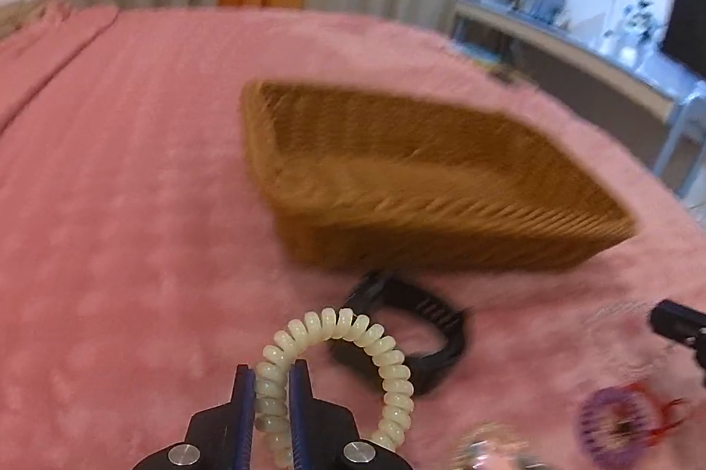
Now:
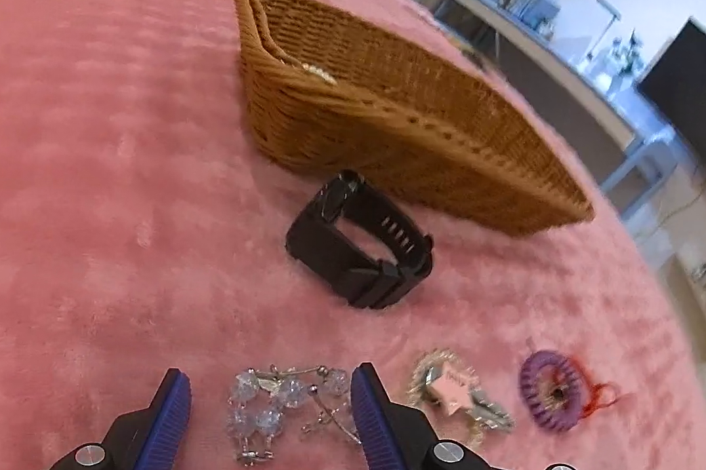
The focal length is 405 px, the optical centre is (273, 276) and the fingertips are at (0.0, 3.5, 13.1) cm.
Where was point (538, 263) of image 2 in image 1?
[593, 291]
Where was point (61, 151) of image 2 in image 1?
[110, 298]
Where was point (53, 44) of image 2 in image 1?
[87, 182]
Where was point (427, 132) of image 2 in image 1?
[438, 215]
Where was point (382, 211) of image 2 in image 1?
[418, 295]
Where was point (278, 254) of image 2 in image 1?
[321, 362]
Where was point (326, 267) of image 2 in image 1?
[365, 368]
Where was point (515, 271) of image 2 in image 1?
[568, 311]
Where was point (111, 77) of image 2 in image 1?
[145, 210]
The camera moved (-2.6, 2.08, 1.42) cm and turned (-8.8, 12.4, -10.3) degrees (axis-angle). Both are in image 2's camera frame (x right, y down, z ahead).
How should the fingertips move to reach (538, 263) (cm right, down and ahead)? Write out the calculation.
Match in image 1: (593, 291)
Lens distortion: too large to triangulate
Depth by eye ≈ 27.3 cm
Right of the camera ≈ 21.1 cm
Down from the camera ≈ -1.1 cm
Offset = (right, down, depth) − fingertips = (21.1, -1.1, 27.3) − (0.0, 3.5, 13.1) = (21.1, -4.6, 14.2) cm
Would closing now pinch that exact spot? no
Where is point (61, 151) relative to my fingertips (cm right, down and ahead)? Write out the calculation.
Match in image 1: (110, 298)
Lens distortion: too large to triangulate
Depth by eye ≈ 16.1 cm
Right of the camera ≈ -9.8 cm
Down from the camera ≈ -5.8 cm
Offset = (right, down, depth) − fingertips = (-9.8, -5.8, 16.1) − (0.0, 3.5, 13.1) = (-9.8, -9.3, 3.0) cm
Would closing now pinch that exact spot? no
